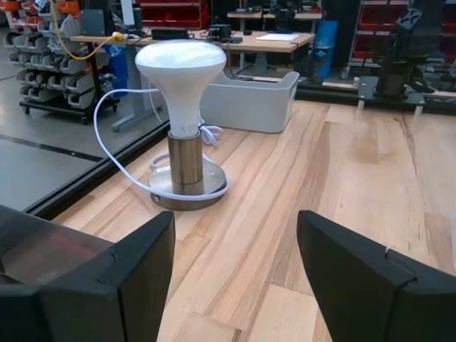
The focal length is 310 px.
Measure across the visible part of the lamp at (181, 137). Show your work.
Physical size: about 18.5 cm
Edges: (180, 40), (182, 209)
Size in pixels = sqrt((182 - 180)^2 + (209 - 40)^2) = 169 px
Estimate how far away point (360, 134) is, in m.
0.55
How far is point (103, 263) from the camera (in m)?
0.07
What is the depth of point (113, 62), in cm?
341.4
